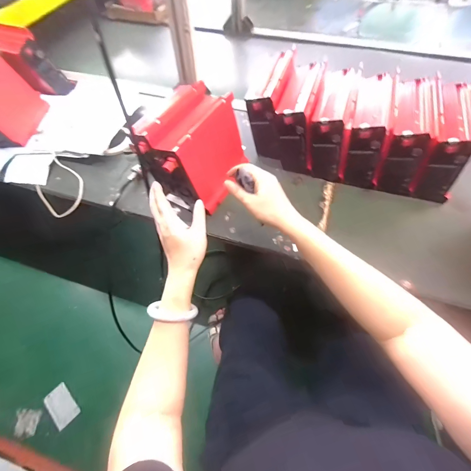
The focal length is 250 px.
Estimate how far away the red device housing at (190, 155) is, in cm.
48.7
